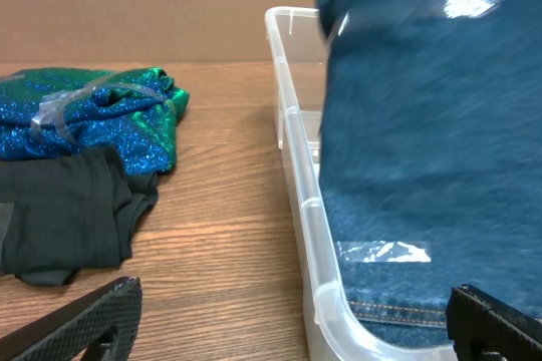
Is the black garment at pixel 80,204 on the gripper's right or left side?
left
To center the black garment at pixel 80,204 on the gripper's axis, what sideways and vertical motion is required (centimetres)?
left by 17.4 centimetres and down by 5.8 centimetres
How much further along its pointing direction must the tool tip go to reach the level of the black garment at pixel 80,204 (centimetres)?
about 15.4 centimetres
